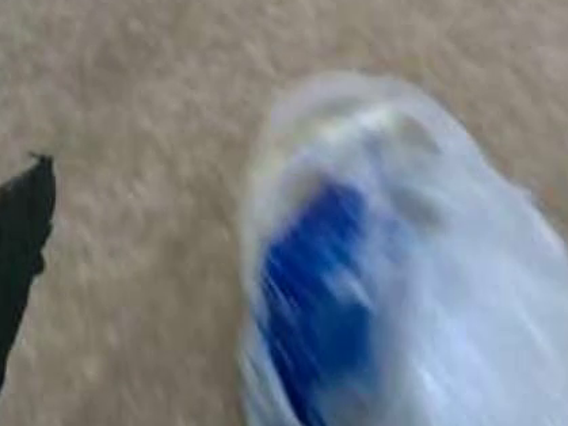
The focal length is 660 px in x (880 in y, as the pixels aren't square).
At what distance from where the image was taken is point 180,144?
0.844ft

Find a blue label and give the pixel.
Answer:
[319, 296]

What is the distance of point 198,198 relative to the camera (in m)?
0.24

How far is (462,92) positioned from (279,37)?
84mm

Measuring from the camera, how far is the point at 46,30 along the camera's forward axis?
0.30m

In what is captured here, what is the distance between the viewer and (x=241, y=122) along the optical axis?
0.27m

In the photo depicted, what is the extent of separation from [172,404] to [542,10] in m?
0.23

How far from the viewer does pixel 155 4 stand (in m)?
0.32

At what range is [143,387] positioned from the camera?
194 mm

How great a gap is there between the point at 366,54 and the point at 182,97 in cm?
8.3

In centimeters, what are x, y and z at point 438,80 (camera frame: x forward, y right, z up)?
(28.2, 6.6, 4.3)

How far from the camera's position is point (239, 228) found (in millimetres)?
231

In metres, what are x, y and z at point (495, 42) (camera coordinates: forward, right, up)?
(0.300, 0.096, 0.059)

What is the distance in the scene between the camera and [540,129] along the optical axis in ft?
0.87

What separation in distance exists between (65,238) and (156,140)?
0.05 metres
